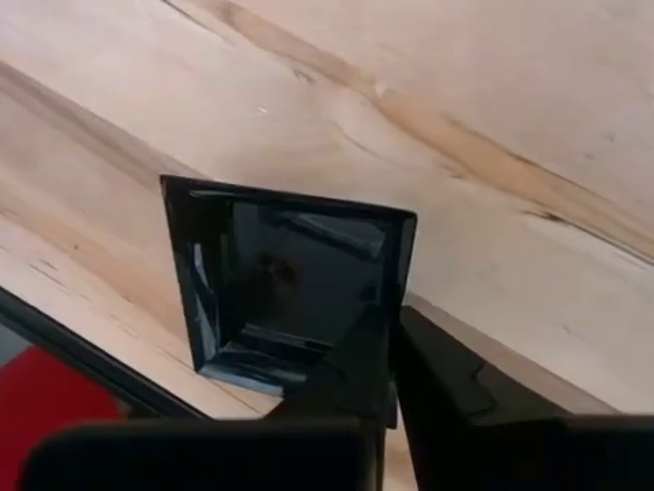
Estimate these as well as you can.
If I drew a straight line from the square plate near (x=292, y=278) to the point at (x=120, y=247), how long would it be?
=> 6.7 cm
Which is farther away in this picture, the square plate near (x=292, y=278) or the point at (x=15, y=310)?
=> the point at (x=15, y=310)
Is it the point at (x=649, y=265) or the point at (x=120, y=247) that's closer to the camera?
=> the point at (x=649, y=265)
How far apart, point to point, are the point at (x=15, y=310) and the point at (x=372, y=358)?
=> 18.3 cm
